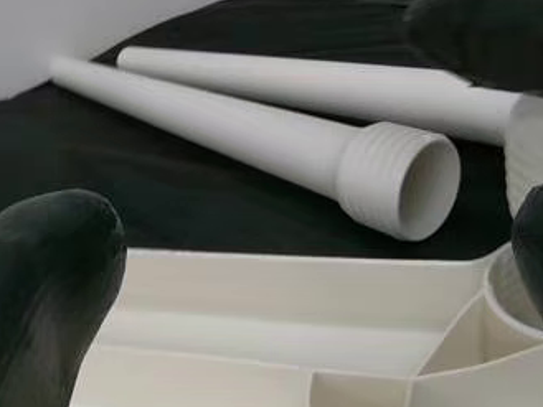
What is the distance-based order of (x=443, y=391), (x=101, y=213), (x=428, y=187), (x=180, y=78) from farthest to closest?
(x=180, y=78) → (x=428, y=187) → (x=443, y=391) → (x=101, y=213)

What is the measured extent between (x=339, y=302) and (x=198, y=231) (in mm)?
102

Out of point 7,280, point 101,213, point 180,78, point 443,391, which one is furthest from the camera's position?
point 180,78

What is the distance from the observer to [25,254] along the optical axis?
0.245ft

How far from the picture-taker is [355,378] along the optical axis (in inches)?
7.45

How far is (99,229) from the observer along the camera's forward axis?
0.301 feet

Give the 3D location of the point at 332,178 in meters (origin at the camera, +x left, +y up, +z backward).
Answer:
(-0.026, 0.011, -0.291)

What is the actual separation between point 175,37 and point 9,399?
1.635 feet

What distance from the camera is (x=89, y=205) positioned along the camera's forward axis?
94 millimetres

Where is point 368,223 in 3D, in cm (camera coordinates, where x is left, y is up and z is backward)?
(-4.1, -0.8, -28.3)

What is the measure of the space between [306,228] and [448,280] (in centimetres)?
9.6

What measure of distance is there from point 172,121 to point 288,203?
103mm

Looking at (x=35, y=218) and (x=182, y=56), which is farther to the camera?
(x=182, y=56)

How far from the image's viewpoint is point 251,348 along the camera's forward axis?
9.16 inches

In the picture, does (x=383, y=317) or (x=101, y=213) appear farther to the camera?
(x=383, y=317)

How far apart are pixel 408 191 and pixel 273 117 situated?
0.089 m

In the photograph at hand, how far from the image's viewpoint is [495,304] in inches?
7.86

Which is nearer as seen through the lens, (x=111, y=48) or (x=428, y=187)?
(x=428, y=187)

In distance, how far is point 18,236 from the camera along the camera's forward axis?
78 mm

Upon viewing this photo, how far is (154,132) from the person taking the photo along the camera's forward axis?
404 mm

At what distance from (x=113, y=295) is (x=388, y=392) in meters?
0.114

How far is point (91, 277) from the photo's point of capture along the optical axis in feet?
0.282

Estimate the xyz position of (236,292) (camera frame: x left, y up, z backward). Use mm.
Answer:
(12, -31, -235)
